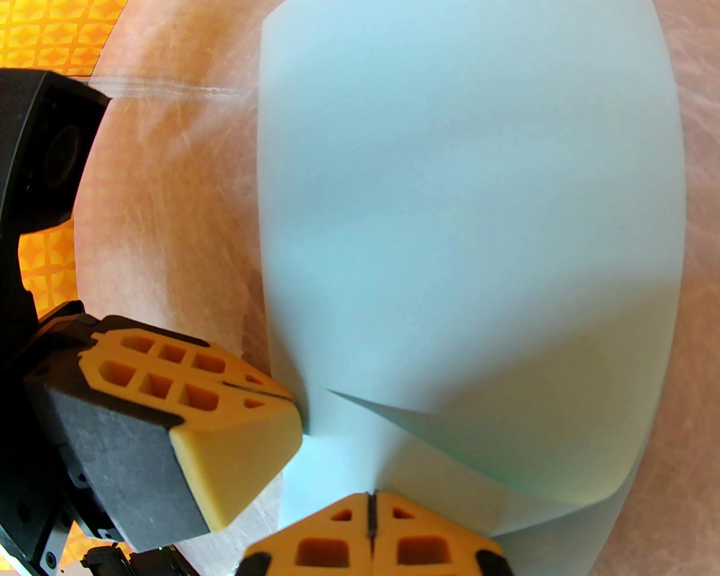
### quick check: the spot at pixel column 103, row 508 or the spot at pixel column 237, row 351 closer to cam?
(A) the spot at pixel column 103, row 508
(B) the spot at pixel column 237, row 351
A

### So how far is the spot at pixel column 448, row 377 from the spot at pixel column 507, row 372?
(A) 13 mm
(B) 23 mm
A

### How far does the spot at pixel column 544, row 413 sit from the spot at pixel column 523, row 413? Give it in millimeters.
4 mm

